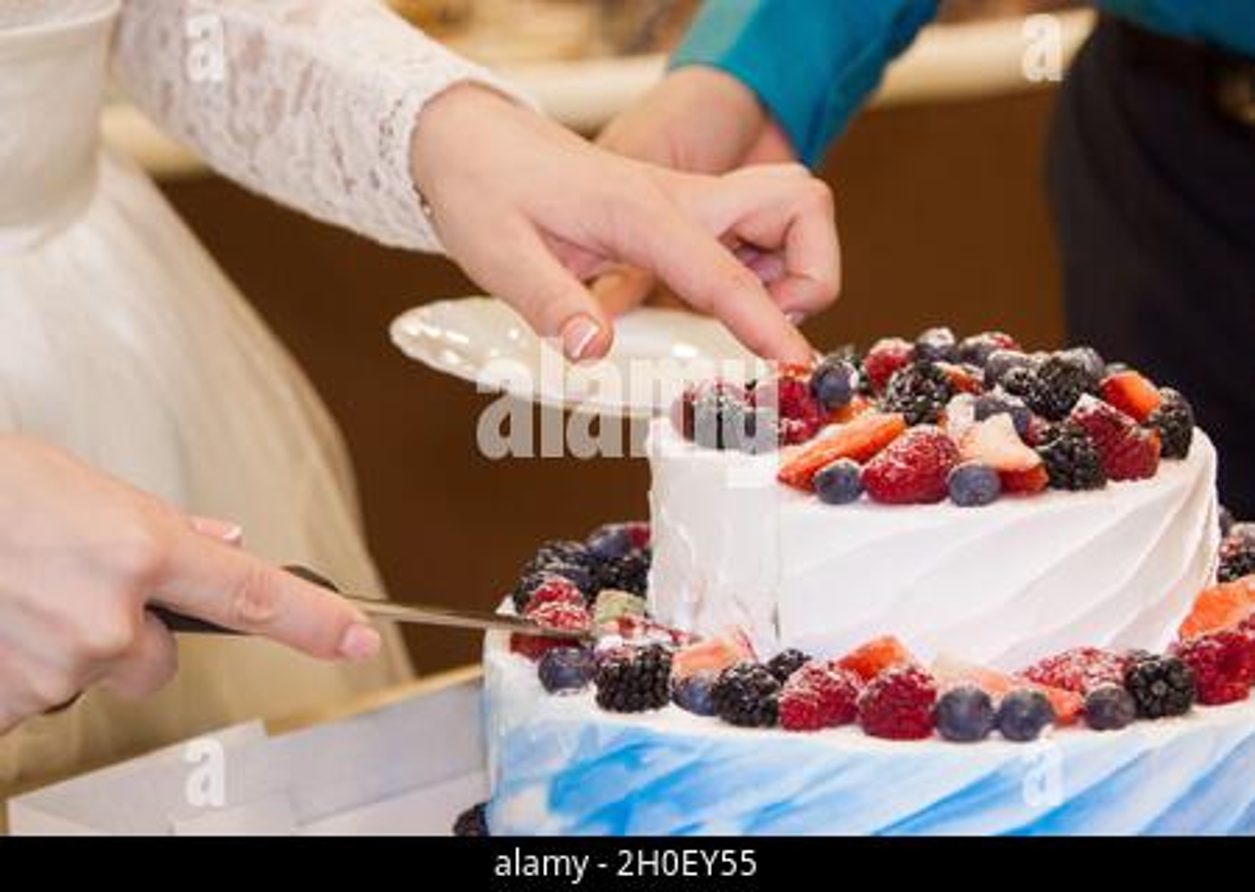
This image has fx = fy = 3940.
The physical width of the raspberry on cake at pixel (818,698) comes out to 0.7in.
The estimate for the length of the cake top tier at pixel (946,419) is 6.0in.
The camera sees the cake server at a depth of 44.9in.
